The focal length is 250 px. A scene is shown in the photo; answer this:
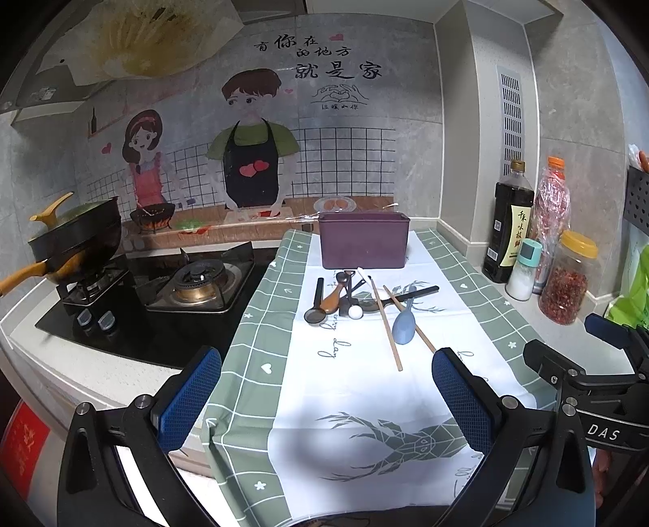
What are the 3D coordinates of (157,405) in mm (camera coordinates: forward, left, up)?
(60, 56, -44)

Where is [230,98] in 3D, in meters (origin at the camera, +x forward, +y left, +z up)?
(0.533, 0.266, 0.489)

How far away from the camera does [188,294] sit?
0.435 metres

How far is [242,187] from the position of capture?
66.1 centimetres

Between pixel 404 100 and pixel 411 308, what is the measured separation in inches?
21.64

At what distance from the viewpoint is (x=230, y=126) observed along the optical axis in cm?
57.4

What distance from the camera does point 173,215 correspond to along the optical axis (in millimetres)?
695

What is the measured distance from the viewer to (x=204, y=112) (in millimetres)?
547

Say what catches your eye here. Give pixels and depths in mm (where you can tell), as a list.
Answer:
- purple box [364, 240]: 507 mm
- blue spoon [405, 324]: 350 mm
- gas stove [162, 292]: 460 mm
- lidded black pan [77, 239]
- brown-handled spoon [331, 300]: 422 mm
- green-and-white cloth [252, 324]: 353 mm

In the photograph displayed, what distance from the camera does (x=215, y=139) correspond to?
1.934 feet

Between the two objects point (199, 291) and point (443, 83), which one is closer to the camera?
point (199, 291)

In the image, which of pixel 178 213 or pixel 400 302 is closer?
pixel 400 302

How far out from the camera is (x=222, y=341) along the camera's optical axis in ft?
1.123

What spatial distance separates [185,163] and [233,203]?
211mm

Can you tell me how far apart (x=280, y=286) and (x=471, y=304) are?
360 mm

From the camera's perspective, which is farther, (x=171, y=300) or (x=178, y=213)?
(x=178, y=213)

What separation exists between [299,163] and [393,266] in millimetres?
374

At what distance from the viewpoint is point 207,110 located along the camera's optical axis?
54.4 centimetres
